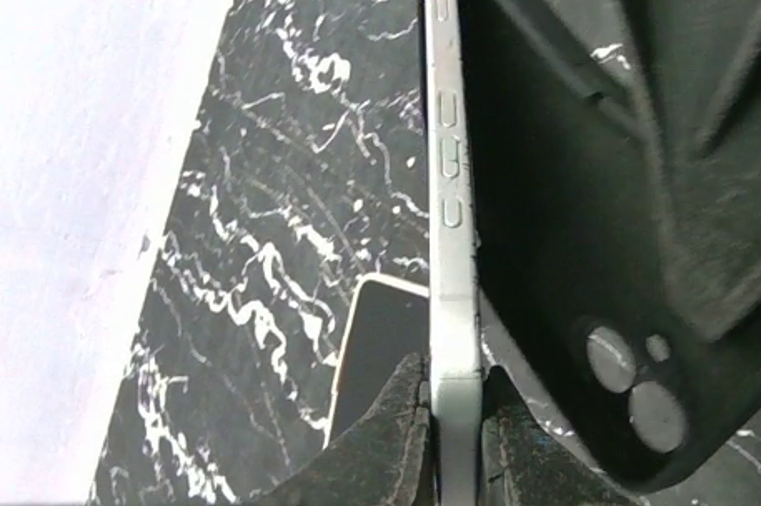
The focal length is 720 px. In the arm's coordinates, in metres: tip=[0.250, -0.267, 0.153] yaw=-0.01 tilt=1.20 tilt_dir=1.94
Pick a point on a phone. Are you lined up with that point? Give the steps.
Phone: at (455, 348)
Spot straight below the gripper: (570, 381)
Gap right in the picture ≈ 0.027 m (as if seen from straight overhead; perspective puts the point's pixel left of the landing spot)
Gap up in the picture ≈ 0.002 m
Picture right, in the arm's axes = (cos(yaw), sin(yaw)) = (cos(-0.01), sin(-0.01)) = (1.000, -0.010)
Picture up, in the arm's axes = (-sin(yaw), cos(yaw)) = (0.010, 1.000)
Move = gap right * picture right + gap up * picture up = 0.027 * (1.000, -0.010) + 0.002 * (0.010, 1.000) = (0.027, 0.002) m
New position = tip + move = (0.250, -0.267) + (0.027, 0.002) = (0.277, -0.265) m
Distance to move = sqrt(0.027^2 + 0.002^2) = 0.027 m
Lined up (within 0.02 m)? 0.027 >= 0.02, so no
